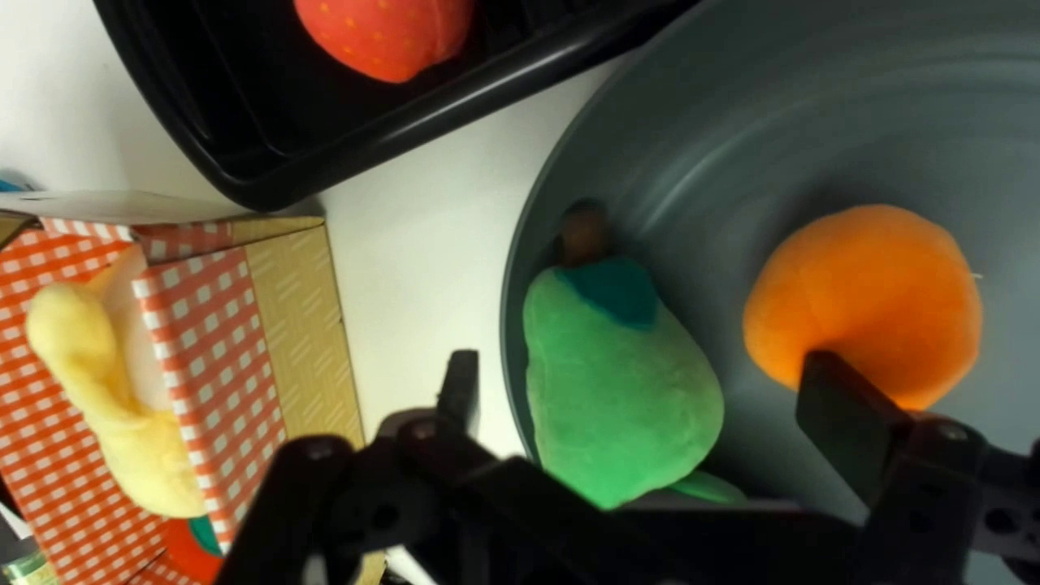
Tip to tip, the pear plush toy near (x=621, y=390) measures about 0.070 meters.
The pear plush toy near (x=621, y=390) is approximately 0.050 meters in width.
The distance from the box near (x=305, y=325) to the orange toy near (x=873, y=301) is 0.217 meters.
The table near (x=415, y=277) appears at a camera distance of 0.262 meters.
